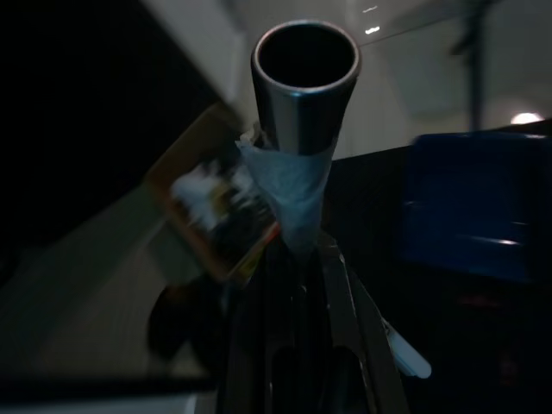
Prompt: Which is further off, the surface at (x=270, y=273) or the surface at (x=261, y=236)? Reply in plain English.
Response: The surface at (x=261, y=236) is deeper.

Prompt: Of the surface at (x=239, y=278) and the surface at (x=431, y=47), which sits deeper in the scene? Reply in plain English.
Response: That's the surface at (x=431, y=47).

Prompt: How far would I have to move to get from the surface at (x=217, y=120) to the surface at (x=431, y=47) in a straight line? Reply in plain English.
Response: Close to 22.1 inches.

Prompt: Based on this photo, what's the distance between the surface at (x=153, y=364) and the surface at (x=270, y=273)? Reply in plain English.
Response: ~32.8 inches

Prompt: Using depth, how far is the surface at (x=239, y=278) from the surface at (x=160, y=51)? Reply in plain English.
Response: About 21.1 inches.

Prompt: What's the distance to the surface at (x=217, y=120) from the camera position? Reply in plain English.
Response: About 34.2 inches from the camera.

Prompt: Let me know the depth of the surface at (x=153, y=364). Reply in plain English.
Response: 30.9 inches from the camera.

